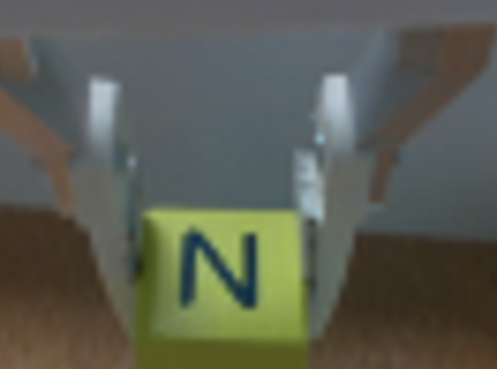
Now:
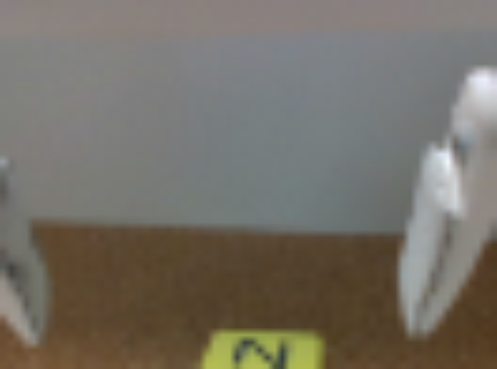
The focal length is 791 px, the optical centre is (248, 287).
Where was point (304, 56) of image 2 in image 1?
[285, 67]
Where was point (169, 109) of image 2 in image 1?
[160, 109]
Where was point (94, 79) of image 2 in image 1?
[93, 79]
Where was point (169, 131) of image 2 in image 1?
[159, 130]
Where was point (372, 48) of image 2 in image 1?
[346, 63]
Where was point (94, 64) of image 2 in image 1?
[93, 65]
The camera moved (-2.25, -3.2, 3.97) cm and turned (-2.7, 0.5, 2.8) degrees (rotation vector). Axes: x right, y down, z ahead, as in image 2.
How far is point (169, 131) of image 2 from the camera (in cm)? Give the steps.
Same point in image 1: (159, 130)
Lens distortion: small
With the camera's turn undone = (159, 130) rotated by (2.7, -0.5, -2.8) degrees = (142, 95)
Shift in y = 95 - 131 = -36 px
Pixels from centre = 95 - 287 = -192 px
Depth = (focal length * move down - pixels from centre * move ahead) / shift = (791 * (-3.2) - (-192) * 3.97) / (-36) = (-2531.2 - (-762.24)) / (-36) = -1768.96 / (-36) = 49.1 cm
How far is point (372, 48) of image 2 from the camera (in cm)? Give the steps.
Same point in image 1: (346, 63)
Lens distortion: small
With the camera's turn undone = (346, 63) rotated by (2.7, -0.5, -2.8) degrees = (328, 18)
Shift in x = 328 - 372 = -44 px
Pixels from centre = 328 - 248 = 80 px
Depth = (focal length * move right - pixels from centre * move ahead) / shift = (791 * (-2.25) - 80 * 3.97) / (-44) = (-1779.75 - 317.6) / (-44) = -2097.35 / (-44) = 47.7 cm
